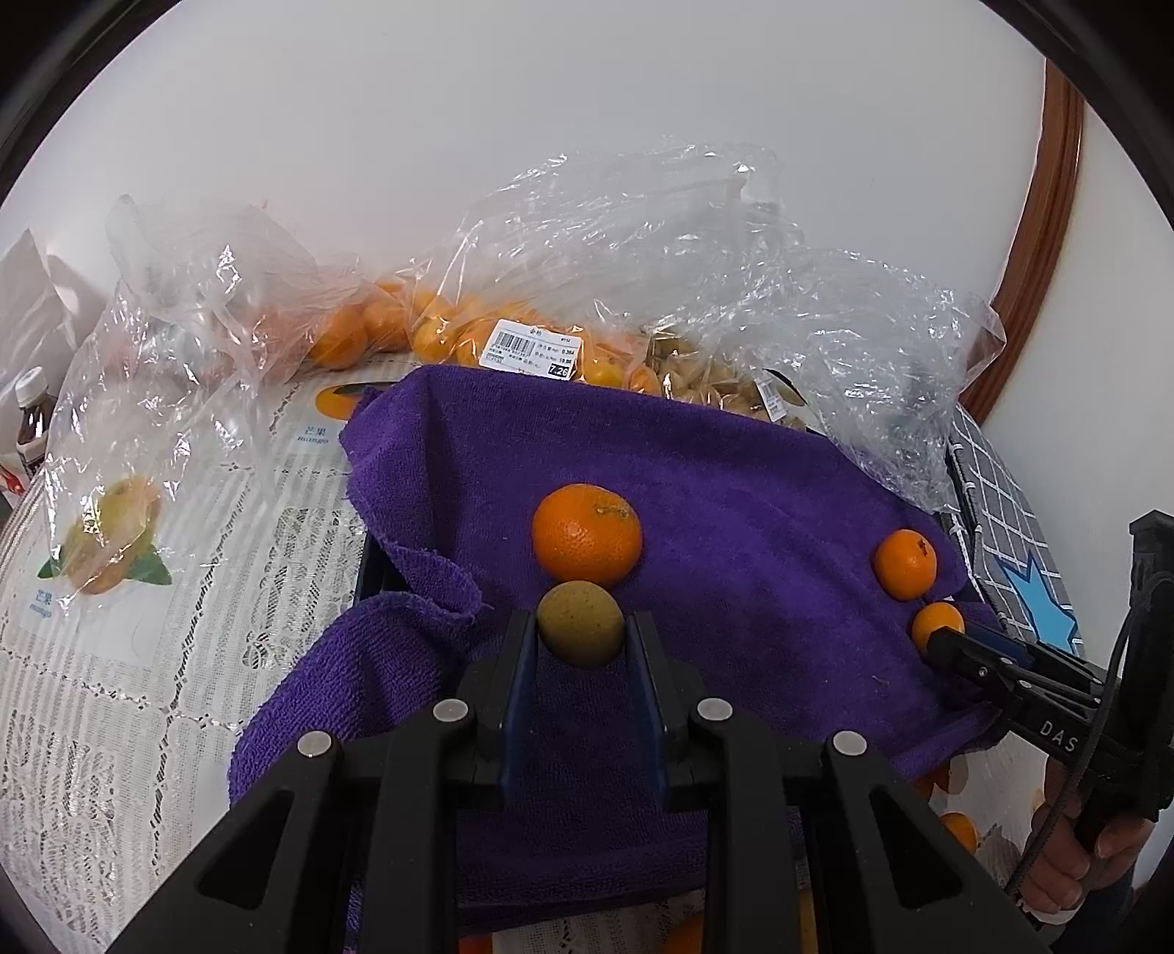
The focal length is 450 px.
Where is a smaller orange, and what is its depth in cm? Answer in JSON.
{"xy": [902, 561], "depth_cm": 20.9}
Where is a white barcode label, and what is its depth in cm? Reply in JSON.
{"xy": [519, 349], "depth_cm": 26.8}
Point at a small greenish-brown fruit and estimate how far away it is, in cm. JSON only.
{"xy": [580, 621], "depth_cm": 11.3}
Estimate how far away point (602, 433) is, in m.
0.232
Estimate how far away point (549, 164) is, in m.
0.241
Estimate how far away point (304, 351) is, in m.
0.204
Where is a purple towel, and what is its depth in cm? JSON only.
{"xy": [756, 581], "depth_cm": 20.2}
